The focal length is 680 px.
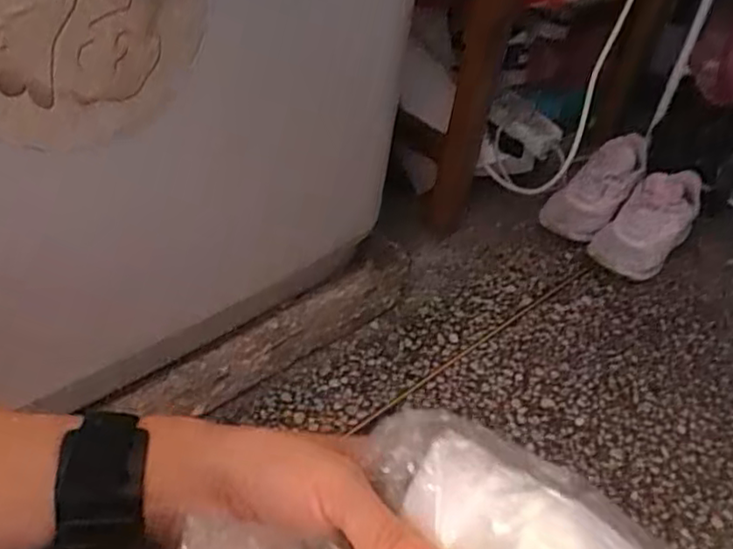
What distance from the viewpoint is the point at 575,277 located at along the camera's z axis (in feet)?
3.31

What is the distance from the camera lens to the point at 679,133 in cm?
106.4

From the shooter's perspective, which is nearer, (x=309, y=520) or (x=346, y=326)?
(x=309, y=520)

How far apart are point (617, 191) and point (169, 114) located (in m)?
0.77

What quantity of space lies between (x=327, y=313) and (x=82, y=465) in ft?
1.73

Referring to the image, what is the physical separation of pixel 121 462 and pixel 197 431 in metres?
0.04

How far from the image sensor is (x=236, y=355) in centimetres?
72.9

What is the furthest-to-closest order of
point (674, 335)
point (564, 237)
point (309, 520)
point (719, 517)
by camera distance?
1. point (564, 237)
2. point (674, 335)
3. point (719, 517)
4. point (309, 520)

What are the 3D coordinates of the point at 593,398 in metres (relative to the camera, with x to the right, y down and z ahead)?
(0.279, 0.152, 0.831)

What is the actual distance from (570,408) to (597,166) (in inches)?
17.28

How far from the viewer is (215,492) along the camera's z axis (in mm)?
301

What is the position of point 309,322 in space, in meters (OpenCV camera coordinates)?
(-0.068, 0.056, 0.800)

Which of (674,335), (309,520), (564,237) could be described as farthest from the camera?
(564,237)

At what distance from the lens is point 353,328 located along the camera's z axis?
33.79 inches

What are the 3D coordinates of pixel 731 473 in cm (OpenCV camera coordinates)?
(41.7, 22.7, 77.3)

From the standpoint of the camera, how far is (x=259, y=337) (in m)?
0.75

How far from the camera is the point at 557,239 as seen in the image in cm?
107.2

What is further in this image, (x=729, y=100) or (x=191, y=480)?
(x=729, y=100)

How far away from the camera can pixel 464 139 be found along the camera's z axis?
1003mm

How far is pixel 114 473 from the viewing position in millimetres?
300

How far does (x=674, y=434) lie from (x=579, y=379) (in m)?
0.12

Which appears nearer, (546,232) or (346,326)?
(346,326)

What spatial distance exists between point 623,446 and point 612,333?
0.19 m
